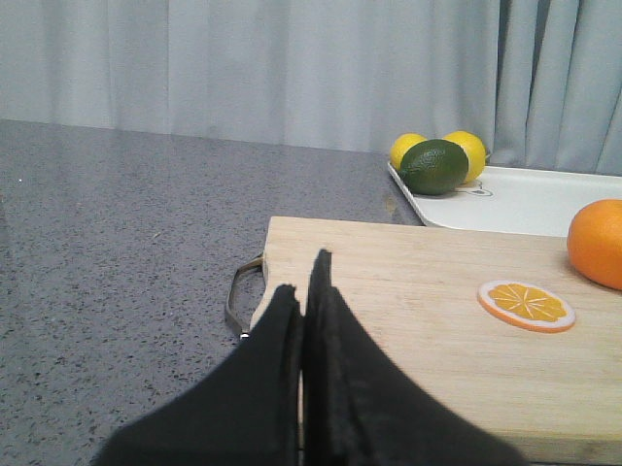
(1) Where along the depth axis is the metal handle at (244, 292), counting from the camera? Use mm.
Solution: Roughly 325 millimetres
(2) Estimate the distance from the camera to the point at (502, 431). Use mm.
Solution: Roughly 207 millimetres
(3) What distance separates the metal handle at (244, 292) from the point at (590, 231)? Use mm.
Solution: Roughly 250 millimetres
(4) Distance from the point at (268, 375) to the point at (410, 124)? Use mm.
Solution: Roughly 739 millimetres
